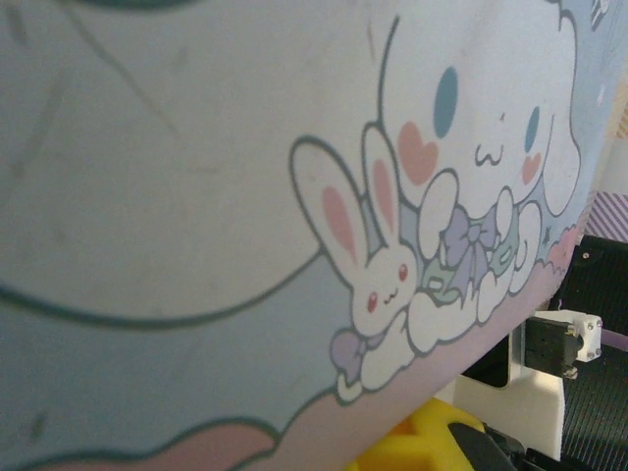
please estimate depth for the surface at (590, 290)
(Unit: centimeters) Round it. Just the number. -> 45
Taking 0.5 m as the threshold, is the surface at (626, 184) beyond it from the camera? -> yes
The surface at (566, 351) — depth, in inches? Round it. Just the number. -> 6
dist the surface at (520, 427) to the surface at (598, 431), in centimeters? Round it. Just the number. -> 38
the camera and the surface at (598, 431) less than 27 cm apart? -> no
